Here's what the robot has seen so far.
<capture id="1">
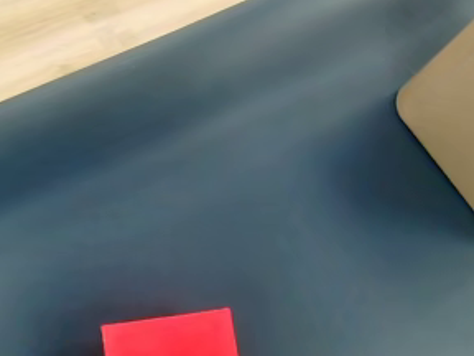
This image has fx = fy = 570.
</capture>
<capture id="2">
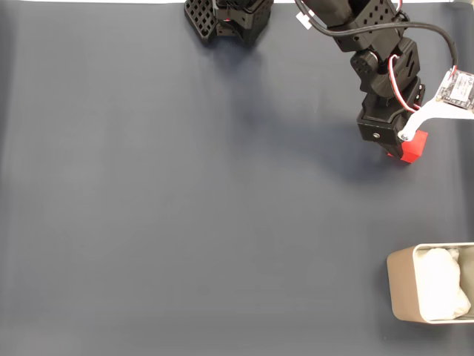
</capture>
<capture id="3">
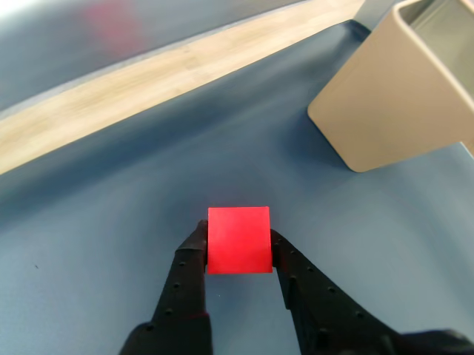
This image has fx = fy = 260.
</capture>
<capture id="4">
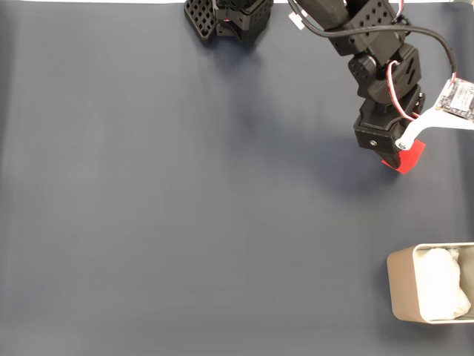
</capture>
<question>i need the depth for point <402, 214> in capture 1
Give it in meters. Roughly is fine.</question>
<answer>0.21</answer>
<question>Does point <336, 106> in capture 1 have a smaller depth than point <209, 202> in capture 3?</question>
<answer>No.</answer>
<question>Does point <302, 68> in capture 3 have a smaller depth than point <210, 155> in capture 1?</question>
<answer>No.</answer>
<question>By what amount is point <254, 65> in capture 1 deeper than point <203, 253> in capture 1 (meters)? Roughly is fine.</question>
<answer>0.04</answer>
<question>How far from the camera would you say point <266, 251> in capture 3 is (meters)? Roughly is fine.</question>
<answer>0.13</answer>
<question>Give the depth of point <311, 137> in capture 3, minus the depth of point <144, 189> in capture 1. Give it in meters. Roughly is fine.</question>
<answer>0.05</answer>
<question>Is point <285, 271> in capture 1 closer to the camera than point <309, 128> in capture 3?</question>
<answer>Yes.</answer>
